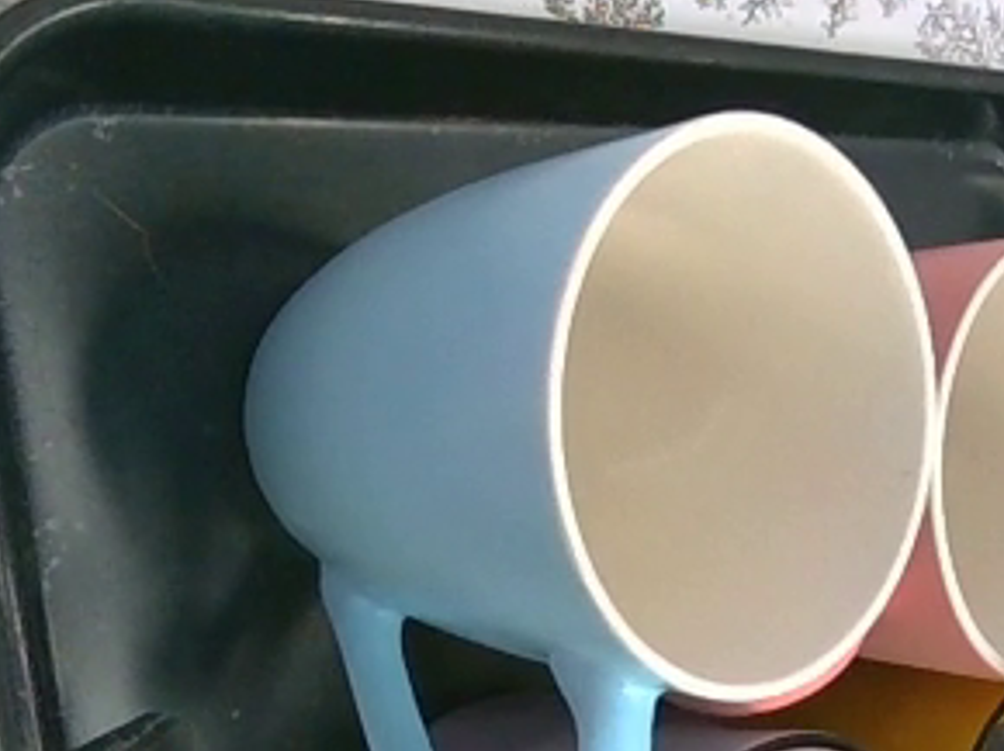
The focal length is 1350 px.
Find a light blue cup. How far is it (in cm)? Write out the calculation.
Location: (590, 420)
Edges: (330, 618), (930, 375)
Size in pixels = √((930 − 330)² + (618 − 375)²) = 647 px
Real size ≈ 10.9 cm
Depth = focal length × real size ÷ size in pixels = 1350 × 10.9 ÷ 647 = 22.7 cm
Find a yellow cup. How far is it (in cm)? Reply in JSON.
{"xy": [922, 721], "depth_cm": 28.5}
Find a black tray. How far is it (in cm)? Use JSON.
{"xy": [143, 160], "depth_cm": 23.2}
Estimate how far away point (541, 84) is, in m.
0.274
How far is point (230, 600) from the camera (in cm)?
24.9
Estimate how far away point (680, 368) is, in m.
0.238
